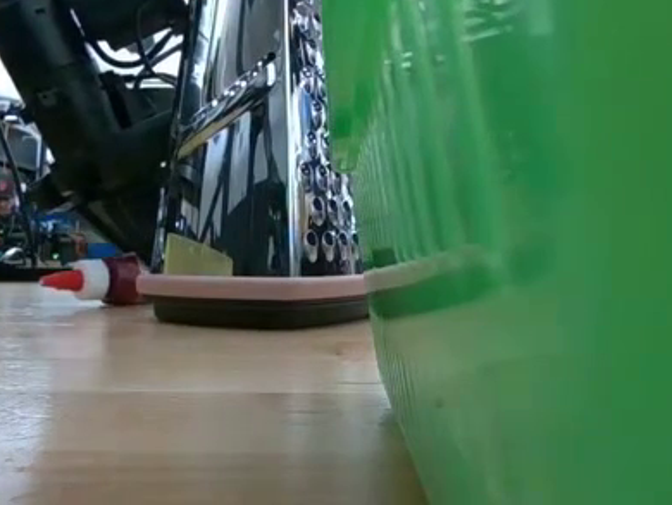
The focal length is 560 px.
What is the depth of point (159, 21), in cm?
38.3
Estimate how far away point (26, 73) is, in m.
0.36
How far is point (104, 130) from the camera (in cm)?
37.9
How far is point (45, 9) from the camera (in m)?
0.36
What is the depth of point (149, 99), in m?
0.41
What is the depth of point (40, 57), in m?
0.36
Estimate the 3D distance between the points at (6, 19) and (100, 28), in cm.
5.7
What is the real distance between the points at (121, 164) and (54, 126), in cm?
8.6
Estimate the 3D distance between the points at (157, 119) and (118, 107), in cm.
7.3
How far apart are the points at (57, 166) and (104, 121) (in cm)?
4.7
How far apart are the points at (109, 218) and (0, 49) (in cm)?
13.0
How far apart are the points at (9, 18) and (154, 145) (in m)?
0.13
